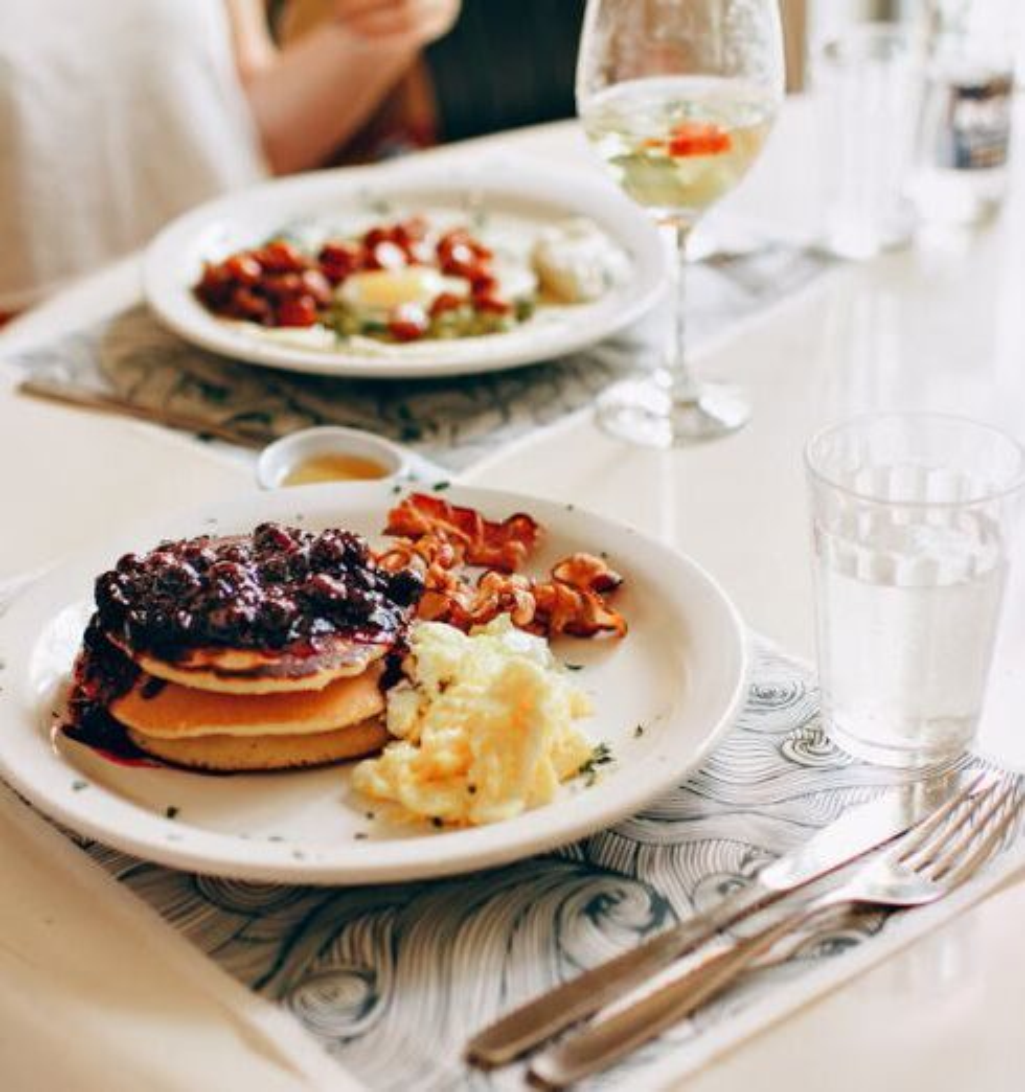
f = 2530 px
In camera coordinates, the drinking glass at x=869, y=134 has a depth of 1.30 m.
Tip to tip, the drinking glass at x=869, y=134 measures about 0.12 m.
The longest side of the white dinner plate at x=385, y=201 is approximately 0.27 m.
The true length of the small white ramekin at x=327, y=444, not its pixel size, is 0.06 m.
The depth of the white dinner plate at x=385, y=201 is 1.36 m.
